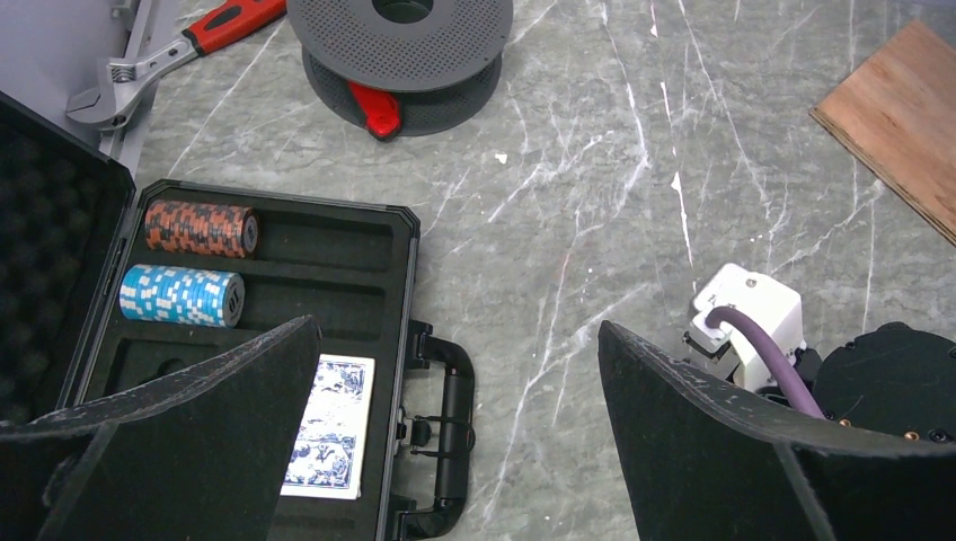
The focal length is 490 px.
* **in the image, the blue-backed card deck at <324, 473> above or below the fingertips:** below
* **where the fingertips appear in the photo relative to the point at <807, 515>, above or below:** above
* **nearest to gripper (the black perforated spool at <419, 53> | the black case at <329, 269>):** black case
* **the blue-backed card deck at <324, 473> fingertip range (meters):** 0.22
